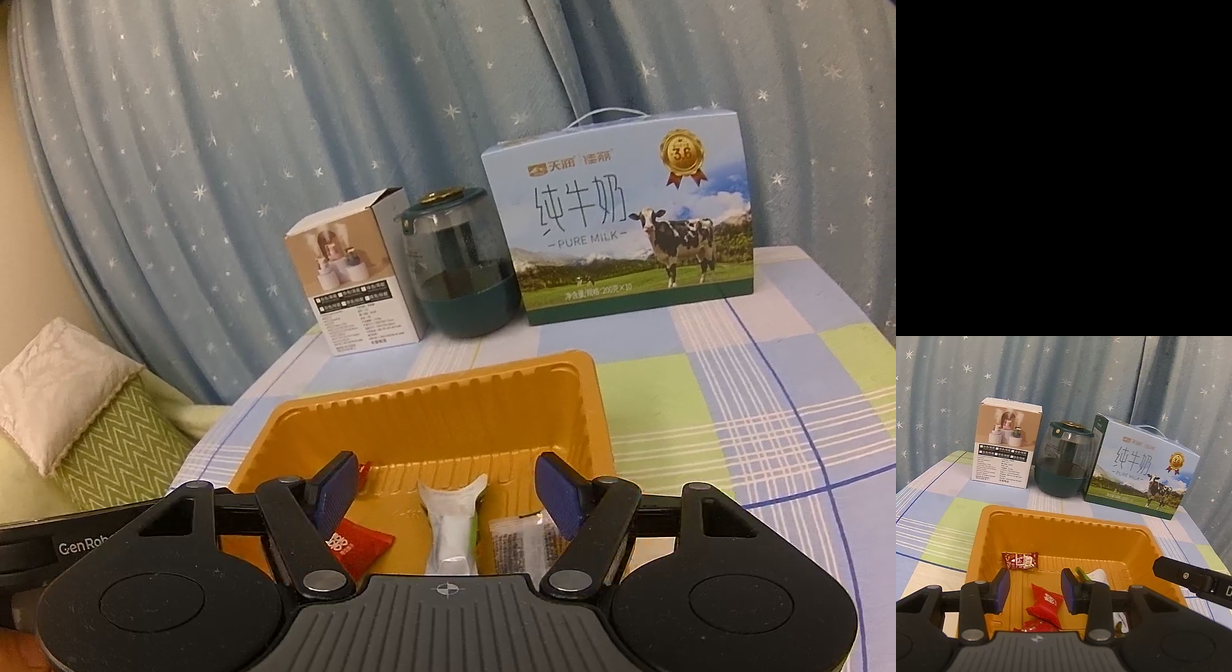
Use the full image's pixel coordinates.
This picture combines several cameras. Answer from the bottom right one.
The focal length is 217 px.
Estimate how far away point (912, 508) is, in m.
0.369
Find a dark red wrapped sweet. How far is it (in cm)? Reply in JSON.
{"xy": [1020, 560], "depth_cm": 30.2}
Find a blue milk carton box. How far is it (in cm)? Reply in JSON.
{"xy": [1138, 469], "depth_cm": 46.7}
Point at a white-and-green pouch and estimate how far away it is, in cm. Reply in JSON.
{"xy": [1096, 575], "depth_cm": 31.3}
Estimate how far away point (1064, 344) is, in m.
0.511
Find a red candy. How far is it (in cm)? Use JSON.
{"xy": [1045, 605], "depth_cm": 23.6}
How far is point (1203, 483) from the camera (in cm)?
66.8
